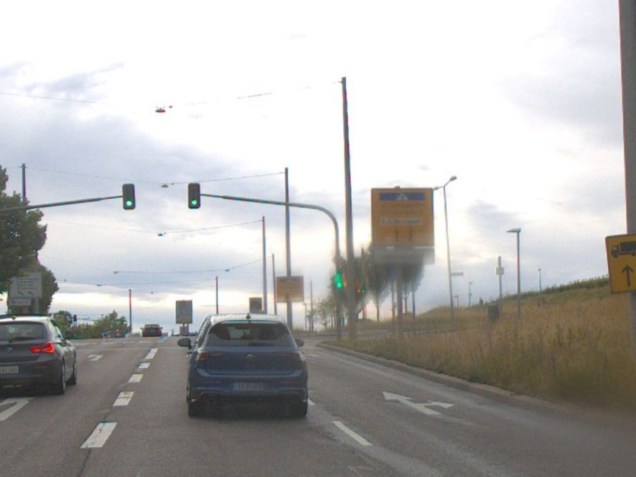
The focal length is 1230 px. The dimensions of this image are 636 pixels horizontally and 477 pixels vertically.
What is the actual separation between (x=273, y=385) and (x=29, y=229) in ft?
149

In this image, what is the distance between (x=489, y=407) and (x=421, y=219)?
20.4 meters

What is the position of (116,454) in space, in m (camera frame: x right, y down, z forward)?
(-2.15, 2.20, 12.99)

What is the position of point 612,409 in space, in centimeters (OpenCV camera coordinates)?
(395, 220, 1658)

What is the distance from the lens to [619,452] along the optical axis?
13282mm

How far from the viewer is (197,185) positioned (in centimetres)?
5342

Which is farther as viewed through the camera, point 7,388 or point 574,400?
point 7,388

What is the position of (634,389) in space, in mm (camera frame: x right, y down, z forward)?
(4267, 1947, 16619)

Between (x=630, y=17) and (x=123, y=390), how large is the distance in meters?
11.0

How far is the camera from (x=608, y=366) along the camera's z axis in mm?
18499

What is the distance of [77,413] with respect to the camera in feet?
61.3

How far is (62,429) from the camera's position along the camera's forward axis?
16.3 meters

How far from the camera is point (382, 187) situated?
39491mm

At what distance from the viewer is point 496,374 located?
23.5 m

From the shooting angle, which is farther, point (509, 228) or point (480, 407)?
point (509, 228)

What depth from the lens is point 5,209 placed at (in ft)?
195

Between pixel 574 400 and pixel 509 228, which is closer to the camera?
pixel 574 400

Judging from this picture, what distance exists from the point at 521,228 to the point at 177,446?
112 ft

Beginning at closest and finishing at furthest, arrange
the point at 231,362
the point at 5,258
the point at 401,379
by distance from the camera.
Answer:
the point at 231,362, the point at 401,379, the point at 5,258

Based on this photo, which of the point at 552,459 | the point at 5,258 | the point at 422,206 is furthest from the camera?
the point at 5,258

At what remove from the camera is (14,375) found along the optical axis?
21104 millimetres

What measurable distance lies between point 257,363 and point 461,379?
8591 millimetres

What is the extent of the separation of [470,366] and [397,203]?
1412 centimetres
